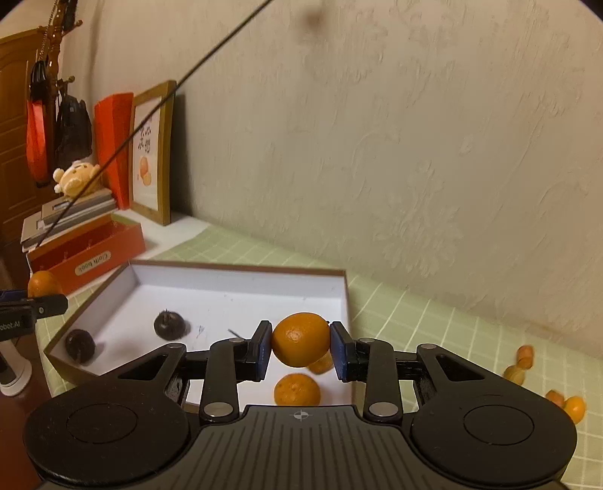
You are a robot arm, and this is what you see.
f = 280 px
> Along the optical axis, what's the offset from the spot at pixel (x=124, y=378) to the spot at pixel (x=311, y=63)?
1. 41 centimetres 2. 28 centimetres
2
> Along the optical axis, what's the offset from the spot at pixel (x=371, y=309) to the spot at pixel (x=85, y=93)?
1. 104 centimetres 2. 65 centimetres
2
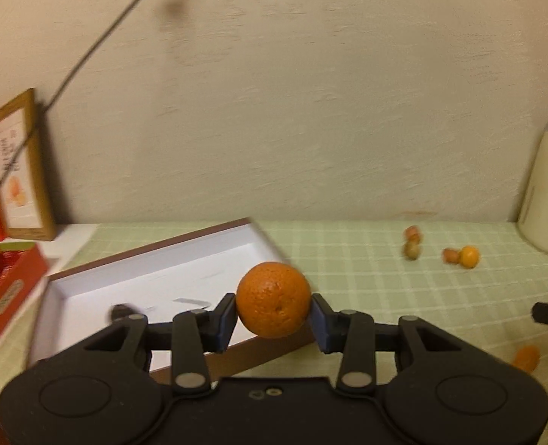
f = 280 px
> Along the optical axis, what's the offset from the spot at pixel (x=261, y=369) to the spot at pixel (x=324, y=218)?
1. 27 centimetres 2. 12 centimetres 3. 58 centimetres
1
